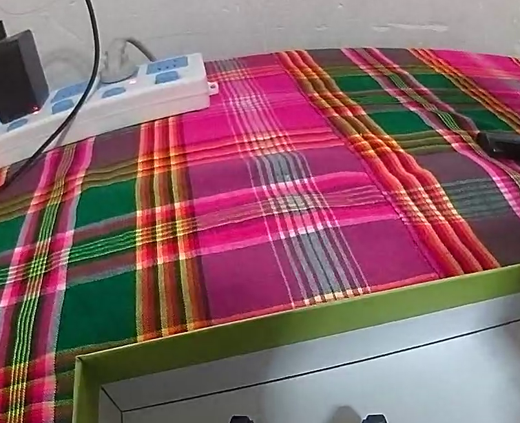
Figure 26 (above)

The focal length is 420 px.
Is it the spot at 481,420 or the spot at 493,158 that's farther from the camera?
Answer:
the spot at 493,158
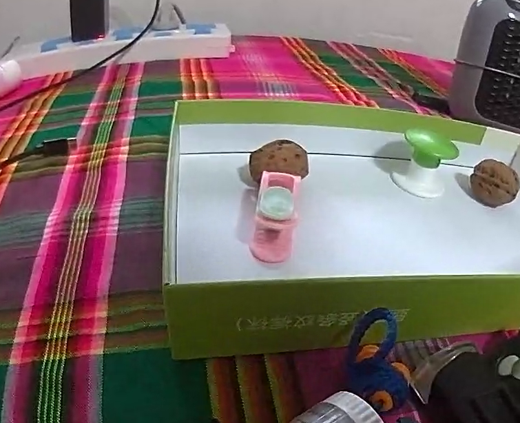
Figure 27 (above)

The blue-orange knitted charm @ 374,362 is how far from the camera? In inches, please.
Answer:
about 4.8in
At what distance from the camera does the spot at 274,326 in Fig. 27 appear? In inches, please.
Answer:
about 5.2in
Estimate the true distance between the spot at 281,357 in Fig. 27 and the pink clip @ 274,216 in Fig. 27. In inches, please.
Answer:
about 2.2in
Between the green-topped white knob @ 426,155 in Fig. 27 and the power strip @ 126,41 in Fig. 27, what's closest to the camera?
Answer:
the green-topped white knob
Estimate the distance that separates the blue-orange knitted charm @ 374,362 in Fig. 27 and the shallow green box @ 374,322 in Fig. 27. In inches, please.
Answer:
about 0.5in
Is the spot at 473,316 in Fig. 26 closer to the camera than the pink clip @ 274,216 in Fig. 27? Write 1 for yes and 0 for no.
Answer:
1
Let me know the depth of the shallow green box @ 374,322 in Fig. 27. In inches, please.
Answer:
about 5.1in
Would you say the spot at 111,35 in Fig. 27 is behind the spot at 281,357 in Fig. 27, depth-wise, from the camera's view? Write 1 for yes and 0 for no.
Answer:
1
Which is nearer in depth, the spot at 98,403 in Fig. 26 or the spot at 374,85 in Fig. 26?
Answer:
the spot at 98,403 in Fig. 26
